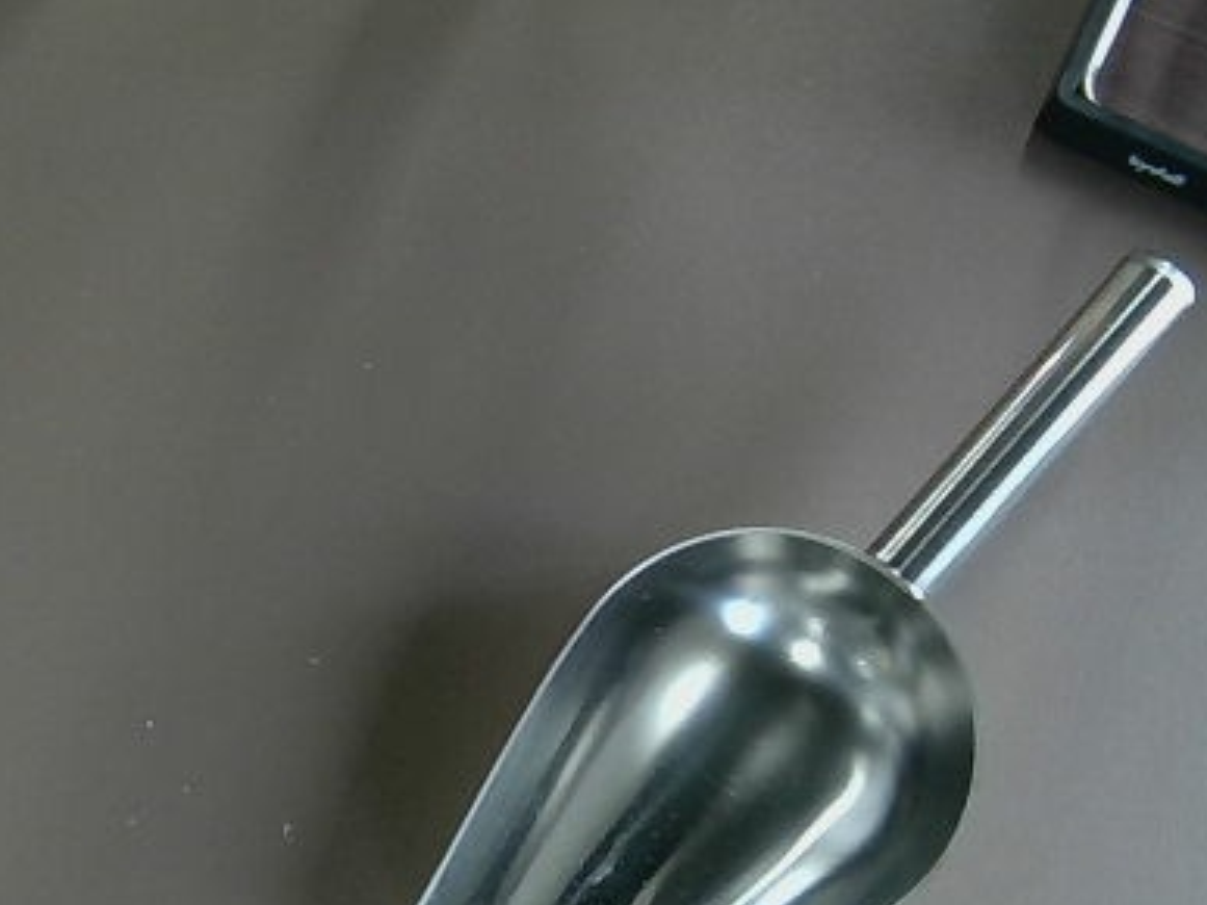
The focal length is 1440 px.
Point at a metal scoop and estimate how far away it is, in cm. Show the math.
Location: (737, 763)
Edges: (712, 536), (967, 792)
Size in the image = √((967 - 712)² + (792 - 536)²) = 361 px
Physical size ≈ 8.1 cm
Distance from the camera = focal length × physical size / size in the image = 1440 × 8.1 / 361 = 32.3 cm
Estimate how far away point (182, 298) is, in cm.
37.4
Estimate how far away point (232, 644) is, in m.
0.364
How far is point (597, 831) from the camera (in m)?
0.344
